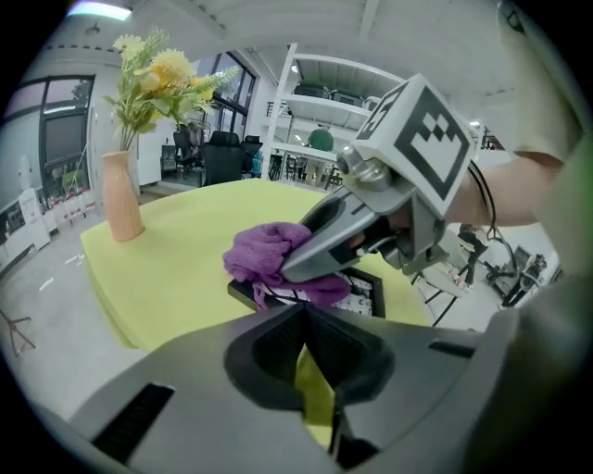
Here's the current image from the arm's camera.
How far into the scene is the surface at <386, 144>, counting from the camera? 88 millimetres.
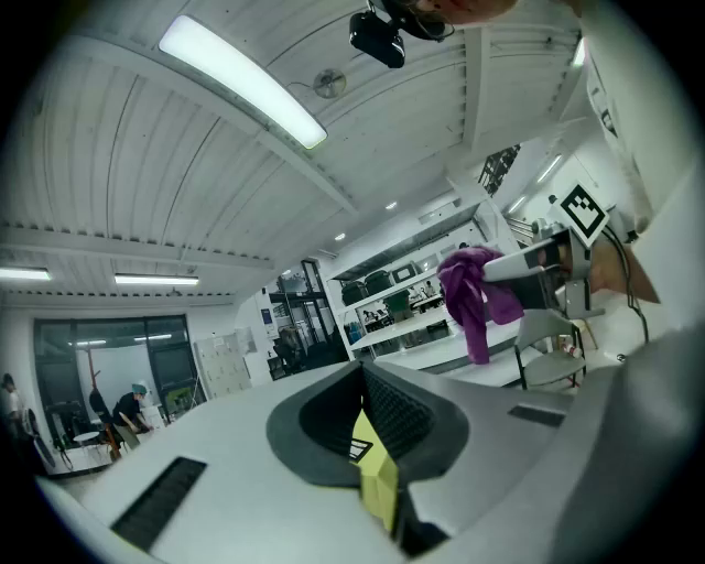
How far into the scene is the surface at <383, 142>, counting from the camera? 1524 millimetres.
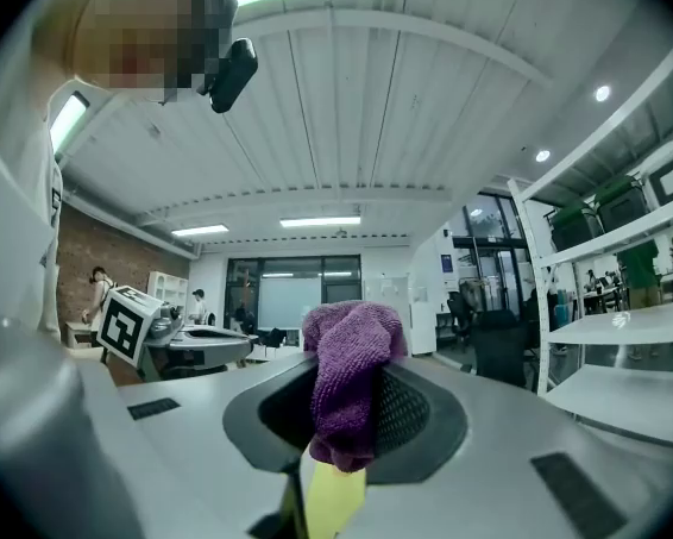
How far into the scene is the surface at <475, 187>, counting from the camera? 1783 millimetres.
